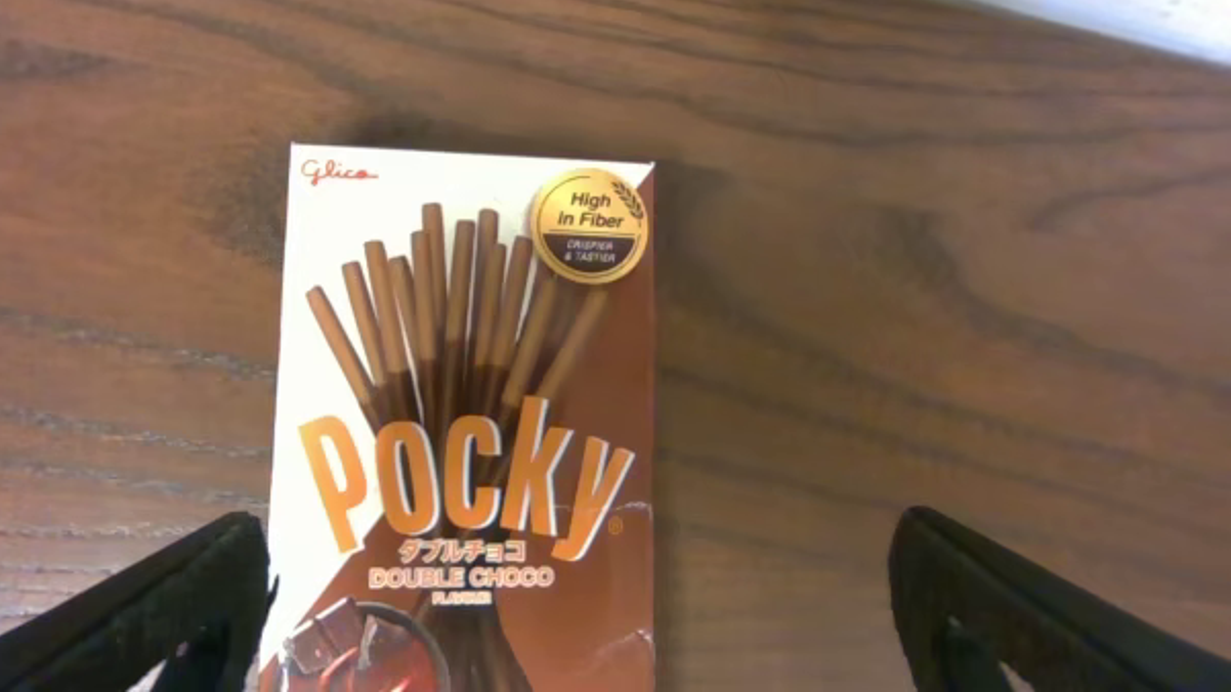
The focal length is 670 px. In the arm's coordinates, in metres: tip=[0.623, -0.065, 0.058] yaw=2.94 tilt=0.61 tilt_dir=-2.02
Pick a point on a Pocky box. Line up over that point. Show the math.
Pocky box: pixel (465, 447)
Going straight down, the gripper lands at: (536, 526)
Offset right in the image ≈ -0.014 m
Offset up in the image ≈ 0.015 m
Image right, in the arm's axes = (cos(yaw), sin(yaw)) = (cos(2.94), sin(2.94)) = (-0.980, 0.200)
Image up, in the arm's axes = (-sin(yaw), cos(yaw)) = (-0.200, -0.980)
Move = offset right × image right + offset up × image up = -0.014 × (-0.980, 0.200) + 0.015 × (-0.200, -0.980) = (0.011, -0.018) m
Goal = tip + move = (0.623, -0.065) + (0.011, -0.018) = (0.634, -0.083) m
Length of the move = √(0.011² + (-0.018)²) = 0.021 m
Lined up to begin with (within 0.02 m)? 0.021 ≥ 0.02, so no
